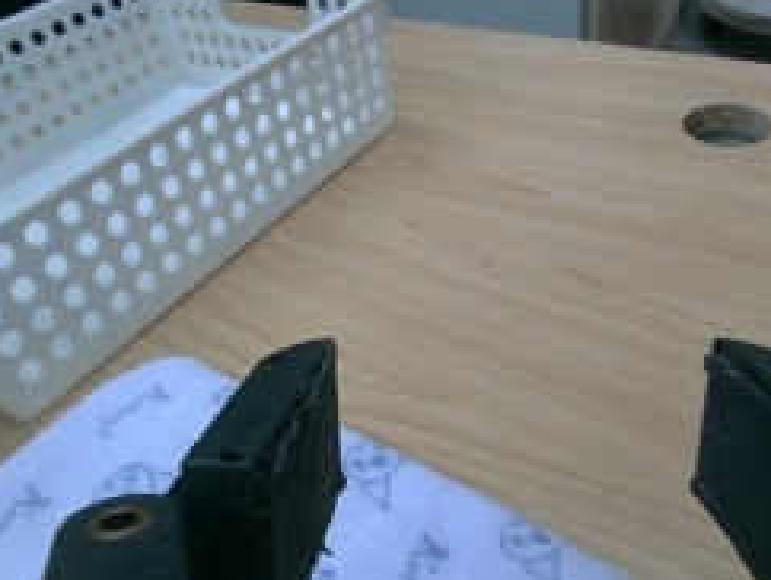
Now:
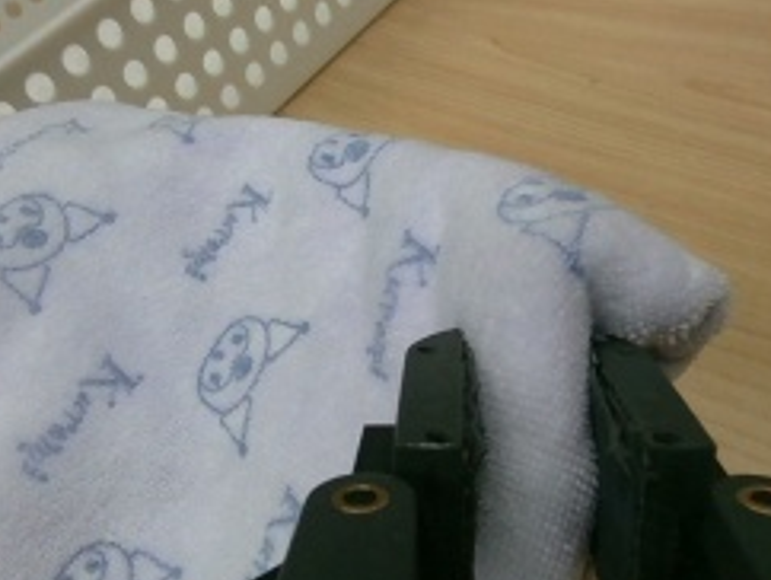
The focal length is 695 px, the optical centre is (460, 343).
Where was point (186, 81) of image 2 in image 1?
[133, 249]
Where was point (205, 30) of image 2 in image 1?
[154, 208]
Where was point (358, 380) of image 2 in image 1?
hidden
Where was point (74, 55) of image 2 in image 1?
[36, 229]
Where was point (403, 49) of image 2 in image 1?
[328, 225]
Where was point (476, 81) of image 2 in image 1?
[390, 258]
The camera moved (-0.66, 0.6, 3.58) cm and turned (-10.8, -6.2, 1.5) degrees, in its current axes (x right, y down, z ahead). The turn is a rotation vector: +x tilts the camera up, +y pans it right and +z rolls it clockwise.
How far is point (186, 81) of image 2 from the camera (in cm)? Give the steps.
Same point in image 1: (133, 249)
Lens distortion: small
Without the rotation = (133, 249) rotated by (10.8, 6.2, -1.5) degrees = (205, 126)
Disparity in y = 126 - 81 = 45 px
Pixels from centre = 126 - 343 = -217 px
Depth = (focal length * move down - pixels from centre * move ahead) / disparity = (695 * 0.6 - (-217) * 3.58) / 45 = (417 - (-776.86)) / 45 = 1193.86 / 45 = 26.5 cm
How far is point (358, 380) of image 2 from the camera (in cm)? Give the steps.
Same point in image 1: hidden, so can't triangulate
Depth ~ 10.4 cm
